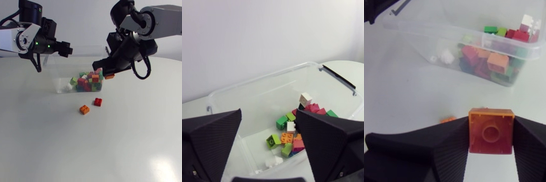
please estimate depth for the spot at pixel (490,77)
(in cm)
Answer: 29.0
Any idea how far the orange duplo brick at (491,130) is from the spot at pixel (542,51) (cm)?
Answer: 10.3
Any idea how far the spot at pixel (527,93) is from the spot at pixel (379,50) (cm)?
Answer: 49.9
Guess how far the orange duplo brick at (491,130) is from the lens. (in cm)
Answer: 9.1
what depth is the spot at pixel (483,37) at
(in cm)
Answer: 14.5
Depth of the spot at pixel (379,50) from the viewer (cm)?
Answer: 46.9
